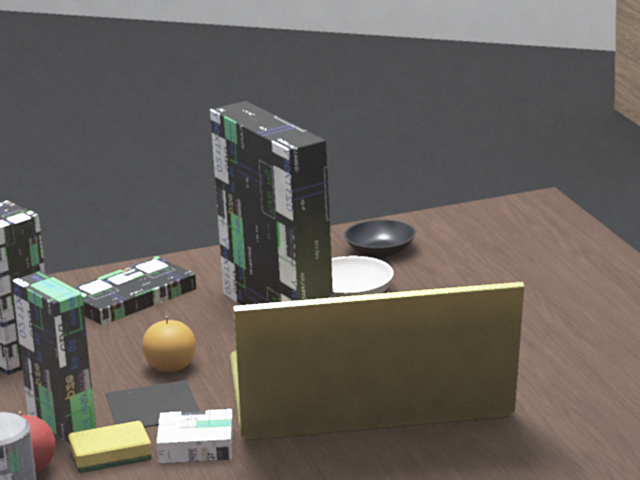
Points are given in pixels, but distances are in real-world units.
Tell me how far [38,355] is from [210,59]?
381.6 centimetres

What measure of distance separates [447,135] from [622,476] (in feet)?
10.493

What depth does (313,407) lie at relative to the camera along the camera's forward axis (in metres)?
2.286

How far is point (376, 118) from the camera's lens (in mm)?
5498

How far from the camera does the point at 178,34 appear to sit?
20.788ft

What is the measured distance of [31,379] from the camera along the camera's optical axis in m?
2.355

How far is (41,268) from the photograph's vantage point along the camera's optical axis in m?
2.487

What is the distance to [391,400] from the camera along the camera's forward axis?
7.522 feet

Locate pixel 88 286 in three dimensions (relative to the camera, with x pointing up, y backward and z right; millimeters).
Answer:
(-63, -2683, -315)

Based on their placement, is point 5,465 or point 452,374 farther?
point 452,374

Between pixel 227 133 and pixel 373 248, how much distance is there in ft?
1.011

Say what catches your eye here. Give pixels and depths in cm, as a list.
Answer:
- bowl (360,276): 270.6 cm
- box (134,289): 266.6 cm

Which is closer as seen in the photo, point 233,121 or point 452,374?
point 452,374

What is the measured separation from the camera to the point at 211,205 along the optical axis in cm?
495.1

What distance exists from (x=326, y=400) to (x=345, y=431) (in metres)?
0.059

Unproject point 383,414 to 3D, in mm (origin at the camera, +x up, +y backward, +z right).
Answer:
(-204, -2307, 74)

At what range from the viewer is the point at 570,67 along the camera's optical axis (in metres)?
5.836

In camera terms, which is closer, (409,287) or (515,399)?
(515,399)
